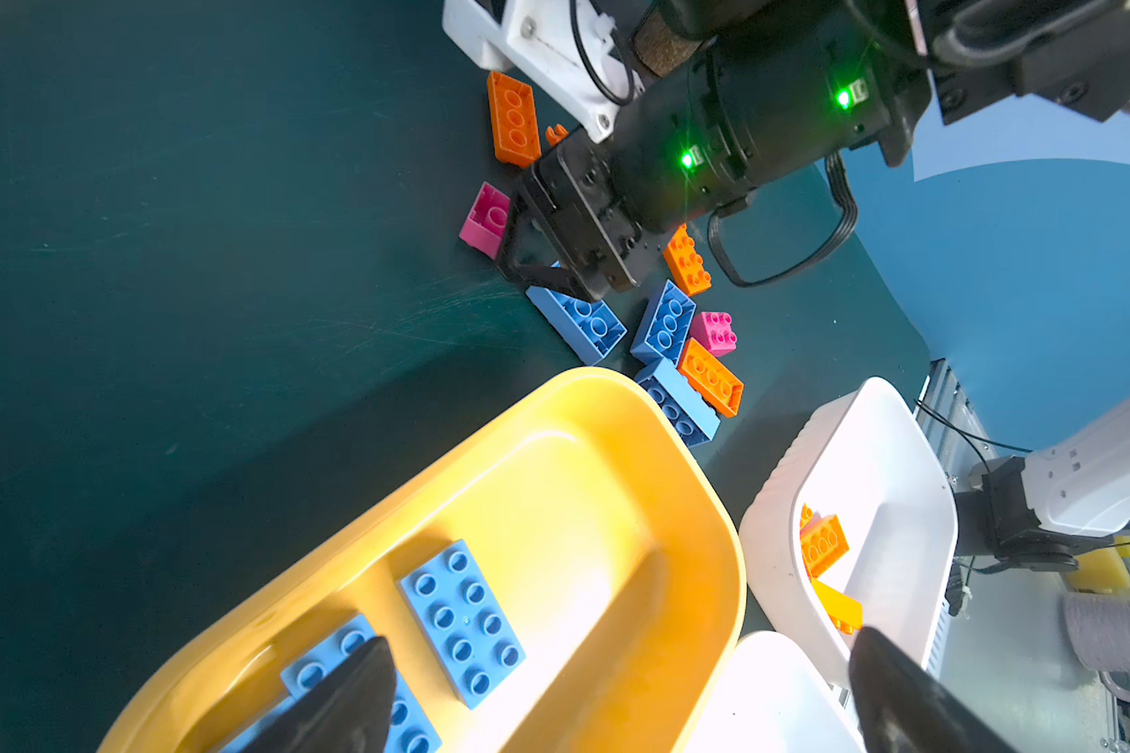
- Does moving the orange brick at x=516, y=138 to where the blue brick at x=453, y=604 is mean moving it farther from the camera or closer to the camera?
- Closer
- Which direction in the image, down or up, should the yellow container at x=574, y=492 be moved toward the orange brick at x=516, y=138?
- Up
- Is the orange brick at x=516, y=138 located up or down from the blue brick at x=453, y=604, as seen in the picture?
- Up
